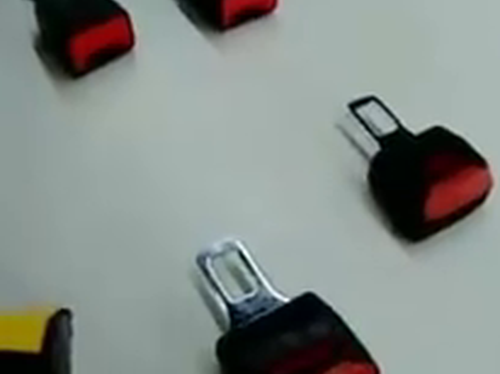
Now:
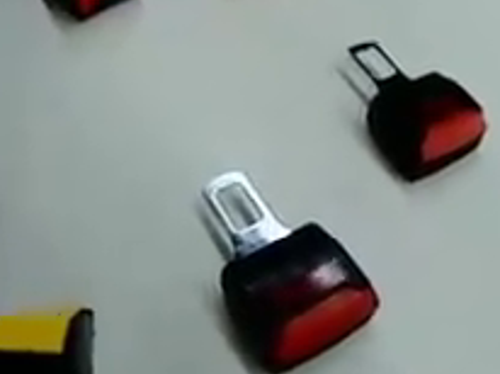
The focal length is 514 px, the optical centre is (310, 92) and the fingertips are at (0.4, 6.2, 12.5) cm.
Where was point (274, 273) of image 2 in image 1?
[271, 345]
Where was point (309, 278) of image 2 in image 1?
[307, 350]
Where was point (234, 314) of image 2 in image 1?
out of view
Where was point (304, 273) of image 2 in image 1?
[302, 345]
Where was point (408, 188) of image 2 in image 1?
[412, 249]
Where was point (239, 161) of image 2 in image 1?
[235, 226]
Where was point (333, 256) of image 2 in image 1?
[332, 327]
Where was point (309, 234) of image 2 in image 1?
[307, 304]
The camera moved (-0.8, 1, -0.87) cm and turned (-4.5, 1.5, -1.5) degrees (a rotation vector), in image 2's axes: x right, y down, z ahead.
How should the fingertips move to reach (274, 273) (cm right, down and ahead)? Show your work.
Same point in image 1: (271, 345)
Lens distortion: too large to triangulate
Depth by eye: about 18.7 cm
Right of the camera: about -1.4 cm
Down from the camera: about 6.9 cm
Offset = (right, down, depth) - fingertips = (-1.4, 6.9, 18.7) - (0.4, 6.2, 12.5) = (-1.8, 0.7, 6.2) cm
Would closing now pinch that exact spot? no
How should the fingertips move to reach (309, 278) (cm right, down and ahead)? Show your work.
Same point in image 1: (307, 350)
Lens distortion: too large to triangulate
Depth by eye: about 18.7 cm
Right of the camera: about 0.0 cm
Down from the camera: about 7.1 cm
Offset = (right, down, depth) - fingertips = (0.0, 7.1, 18.7) - (0.4, 6.2, 12.5) = (-0.4, 0.9, 6.2) cm
Would closing now pinch that exact spot? no
